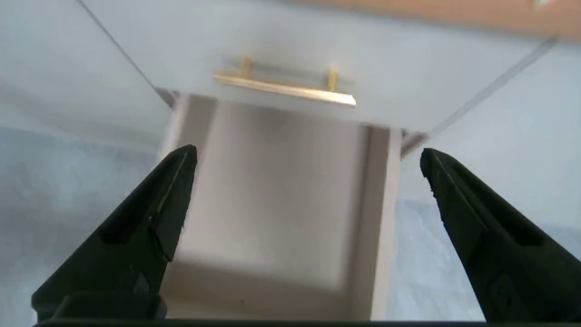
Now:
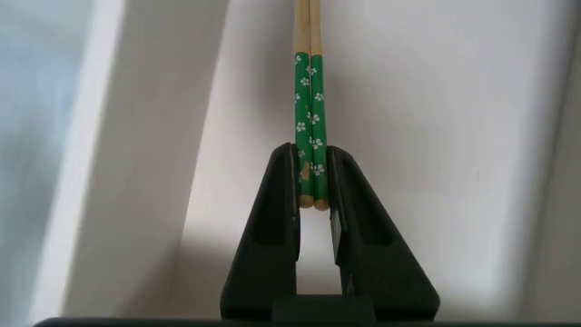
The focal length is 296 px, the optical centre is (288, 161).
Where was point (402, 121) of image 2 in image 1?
[293, 192]
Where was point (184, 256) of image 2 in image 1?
[177, 267]
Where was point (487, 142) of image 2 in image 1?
[330, 202]
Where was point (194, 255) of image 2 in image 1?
[183, 266]
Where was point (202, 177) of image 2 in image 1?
[191, 221]
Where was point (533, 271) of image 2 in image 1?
[351, 263]
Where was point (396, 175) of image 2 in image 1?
[290, 219]
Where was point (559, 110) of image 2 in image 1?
[359, 188]
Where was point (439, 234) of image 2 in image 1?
[311, 248]
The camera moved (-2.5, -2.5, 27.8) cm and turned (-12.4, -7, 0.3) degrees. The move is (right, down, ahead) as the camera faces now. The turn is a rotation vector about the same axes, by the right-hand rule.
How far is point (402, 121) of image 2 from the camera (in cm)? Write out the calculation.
In image 1: (293, 192)
Lens distortion: small
Corrected for the turn = (293, 192) rotated by (12.4, 7, -0.3) degrees = (330, 127)
Parallax in x = 330 - 402 = -72 px
Pixels from centre = 330 - 288 = 42 px
Depth = (focal length * move right - pixels from centre * move ahead) / parallax = (296 * (-2.5) - 42 * 27.8) / (-72) = (-740 - 1167.6) / (-72) = -1907.6 / (-72) = 26.5 cm
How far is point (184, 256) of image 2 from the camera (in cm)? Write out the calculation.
In image 1: (177, 267)
Lens distortion: small
Corrected for the turn = (177, 267) rotated by (12.4, 7, -0.3) degrees = (221, 197)
Parallax in y = 197 - 256 = -59 px
Pixels from centre = 197 - 161 = 36 px
Depth = (focal length * move down - pixels from centre * move ahead) / parallax = (296 * (-2.5) - 36 * 27.8) / (-59) = (-740 - 1000.8) / (-59) = -1740.8 / (-59) = 29.5 cm
